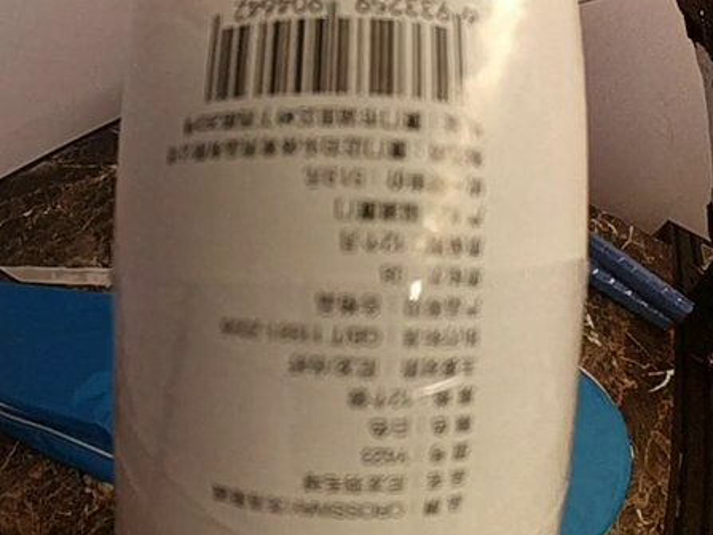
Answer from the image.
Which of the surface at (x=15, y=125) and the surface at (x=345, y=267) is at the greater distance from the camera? The surface at (x=15, y=125)
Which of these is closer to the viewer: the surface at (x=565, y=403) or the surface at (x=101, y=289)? The surface at (x=565, y=403)
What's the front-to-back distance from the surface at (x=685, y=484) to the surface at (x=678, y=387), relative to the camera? 0.090 meters
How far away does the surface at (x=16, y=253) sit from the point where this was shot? 0.427 meters
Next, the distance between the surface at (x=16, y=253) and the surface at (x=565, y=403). 0.496 meters
